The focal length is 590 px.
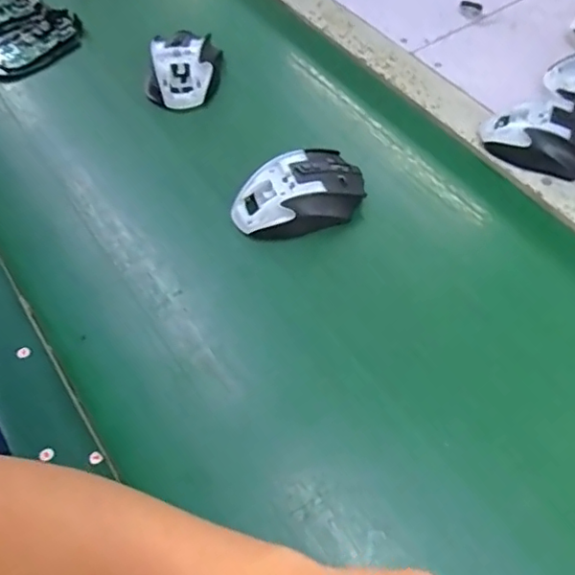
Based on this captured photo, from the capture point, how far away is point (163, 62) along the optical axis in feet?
1.961

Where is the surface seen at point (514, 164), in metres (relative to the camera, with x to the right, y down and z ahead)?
(0.212, -0.116, 0.527)

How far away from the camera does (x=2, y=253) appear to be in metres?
0.516

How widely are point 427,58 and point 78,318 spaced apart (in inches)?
17.79

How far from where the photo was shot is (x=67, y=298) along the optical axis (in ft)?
1.609

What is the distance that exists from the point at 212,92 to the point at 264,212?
0.189 metres

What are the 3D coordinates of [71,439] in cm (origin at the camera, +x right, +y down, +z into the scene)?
(-15.1, 10.7, 43.5)

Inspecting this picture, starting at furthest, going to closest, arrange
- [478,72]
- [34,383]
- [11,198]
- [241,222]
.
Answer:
1. [478,72]
2. [11,198]
3. [241,222]
4. [34,383]

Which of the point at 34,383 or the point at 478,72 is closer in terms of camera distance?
the point at 34,383

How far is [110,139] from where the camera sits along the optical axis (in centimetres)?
59.5

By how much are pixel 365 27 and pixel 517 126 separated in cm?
24.4

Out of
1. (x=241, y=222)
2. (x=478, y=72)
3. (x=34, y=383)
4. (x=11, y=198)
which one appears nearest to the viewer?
(x=34, y=383)

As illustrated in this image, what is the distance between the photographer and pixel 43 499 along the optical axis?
1.138 ft

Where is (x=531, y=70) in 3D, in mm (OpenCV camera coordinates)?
(266, -237, 610)

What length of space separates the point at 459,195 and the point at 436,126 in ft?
0.315

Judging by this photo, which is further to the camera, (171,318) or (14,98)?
(14,98)

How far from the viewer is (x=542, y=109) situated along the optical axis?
0.512 meters

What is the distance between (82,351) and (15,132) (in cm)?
27.6

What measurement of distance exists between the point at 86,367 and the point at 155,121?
268mm

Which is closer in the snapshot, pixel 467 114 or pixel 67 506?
pixel 67 506

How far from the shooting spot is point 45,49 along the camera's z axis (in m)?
0.673

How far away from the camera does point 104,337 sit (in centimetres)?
47.2

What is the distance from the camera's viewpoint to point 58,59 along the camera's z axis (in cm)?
67.2
